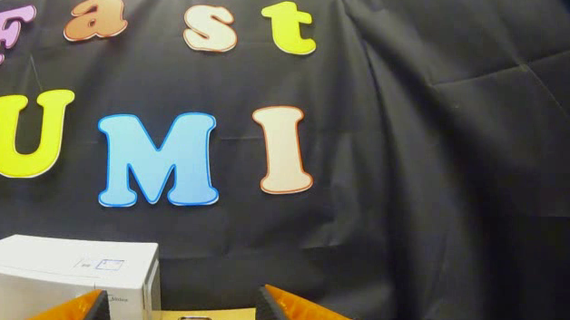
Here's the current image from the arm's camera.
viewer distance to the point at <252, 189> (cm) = 85
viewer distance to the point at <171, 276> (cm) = 72
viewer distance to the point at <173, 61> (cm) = 82
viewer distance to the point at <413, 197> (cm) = 80
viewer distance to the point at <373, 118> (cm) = 96
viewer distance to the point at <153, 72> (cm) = 79
